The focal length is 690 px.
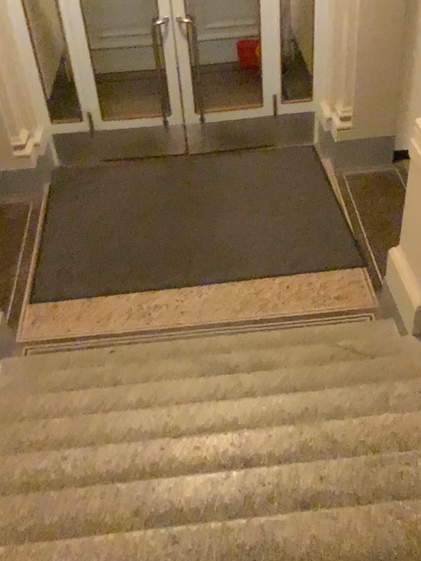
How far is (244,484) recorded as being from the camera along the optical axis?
2628mm

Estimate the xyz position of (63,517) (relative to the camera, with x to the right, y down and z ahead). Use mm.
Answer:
(-541, 873, 2544)

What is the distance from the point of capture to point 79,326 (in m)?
4.77

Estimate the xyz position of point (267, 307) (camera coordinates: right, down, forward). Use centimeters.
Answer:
(40, 19, 484)

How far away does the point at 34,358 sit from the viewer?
14.1 feet

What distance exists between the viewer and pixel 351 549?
217 centimetres

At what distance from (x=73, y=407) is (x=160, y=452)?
742 millimetres

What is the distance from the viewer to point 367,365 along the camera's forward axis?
3706 millimetres

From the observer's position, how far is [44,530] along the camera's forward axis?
8.13 feet

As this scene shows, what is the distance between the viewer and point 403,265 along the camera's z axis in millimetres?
4277

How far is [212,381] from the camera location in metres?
3.74

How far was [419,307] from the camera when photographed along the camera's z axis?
4.08m

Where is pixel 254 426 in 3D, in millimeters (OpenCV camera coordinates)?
(201, 670, 3144)
